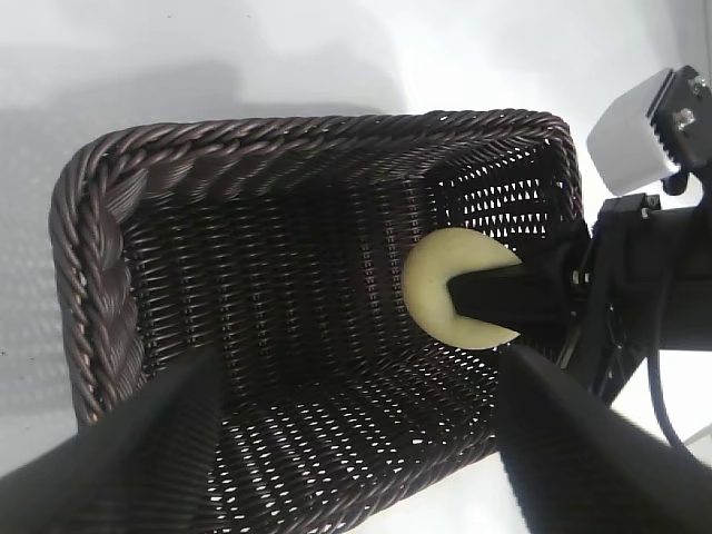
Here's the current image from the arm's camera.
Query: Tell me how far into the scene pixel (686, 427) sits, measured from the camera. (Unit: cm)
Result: 61.7cm
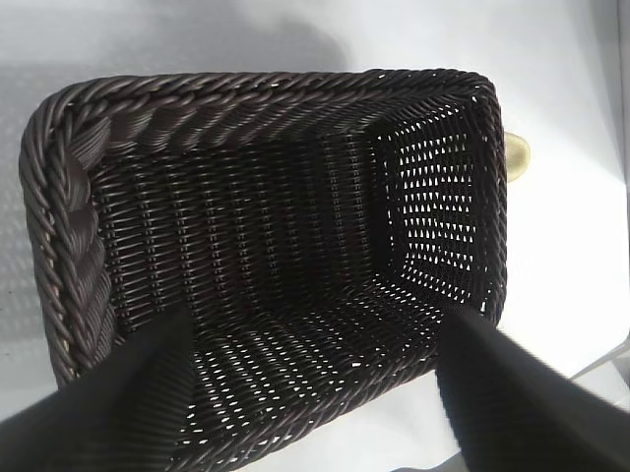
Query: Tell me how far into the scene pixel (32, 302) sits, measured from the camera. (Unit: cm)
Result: 28.6cm
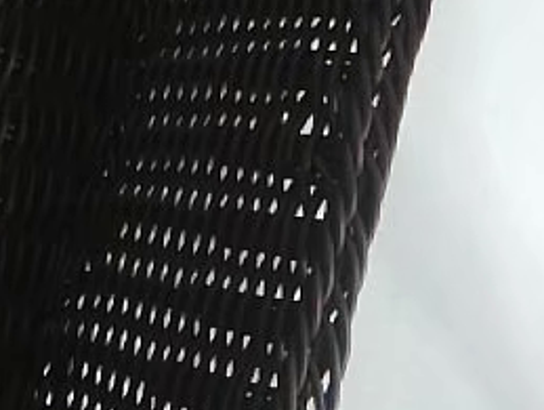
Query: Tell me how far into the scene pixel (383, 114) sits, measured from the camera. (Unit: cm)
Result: 27.2cm
